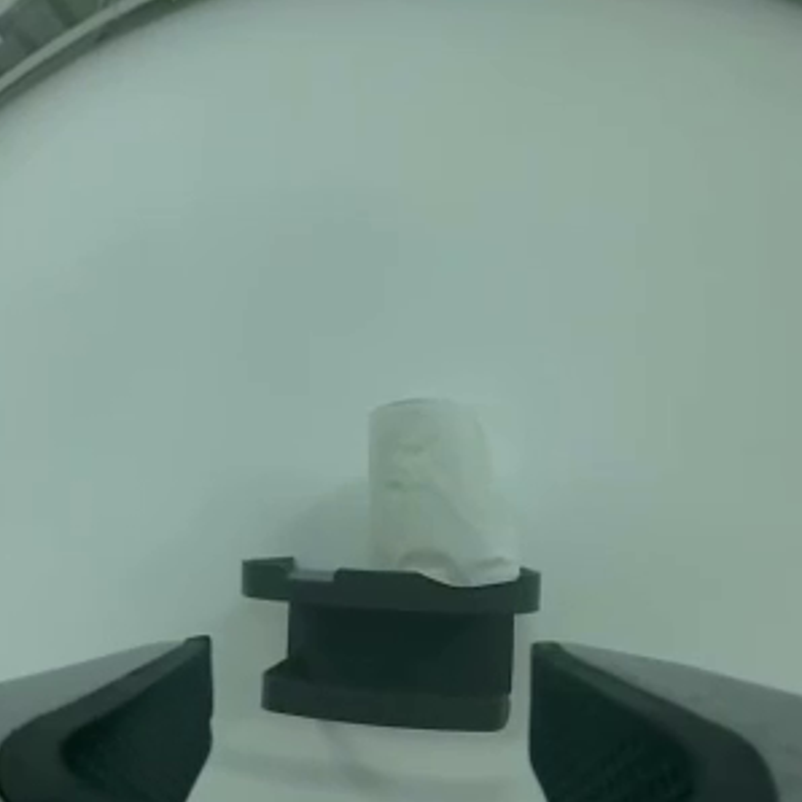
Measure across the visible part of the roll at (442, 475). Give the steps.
Real size ≈ 10.3 cm
Edges: (442, 399), (442, 582)
Size in the image = 582 − 399 = 183 px
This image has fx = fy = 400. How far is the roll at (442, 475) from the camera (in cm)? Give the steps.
Depth = focal length × real size ÷ size in the image = 400 × 10.3 ÷ 183 = 22.5 cm
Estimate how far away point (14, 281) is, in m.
0.552
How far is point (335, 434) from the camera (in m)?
0.356
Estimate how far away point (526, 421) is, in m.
0.326
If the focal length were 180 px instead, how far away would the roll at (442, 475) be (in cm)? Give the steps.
Depth = focal length × real size ÷ size in the image = 180 × 10.3 ÷ 183 = 10.1 cm
